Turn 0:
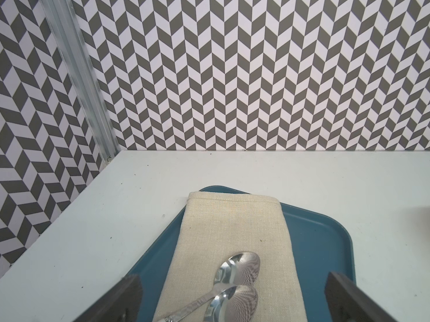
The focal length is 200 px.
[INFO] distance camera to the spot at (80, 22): 375 mm
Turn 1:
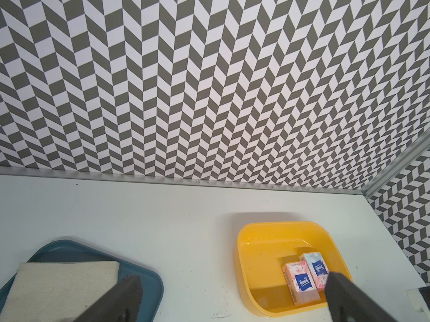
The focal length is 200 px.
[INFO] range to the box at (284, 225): 452 mm
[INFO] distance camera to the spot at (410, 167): 627 mm
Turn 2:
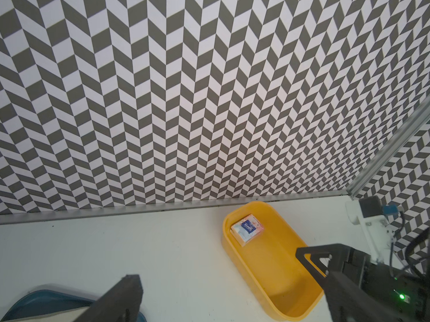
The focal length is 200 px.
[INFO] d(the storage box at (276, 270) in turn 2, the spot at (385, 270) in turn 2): 277 mm
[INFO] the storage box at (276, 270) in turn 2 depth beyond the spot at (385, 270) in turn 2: 240 mm
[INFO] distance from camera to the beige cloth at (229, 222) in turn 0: 258 mm
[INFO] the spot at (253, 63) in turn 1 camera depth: 356 mm
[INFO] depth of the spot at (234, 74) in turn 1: 363 mm
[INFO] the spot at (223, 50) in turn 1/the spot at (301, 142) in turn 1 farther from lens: the spot at (301, 142) in turn 1
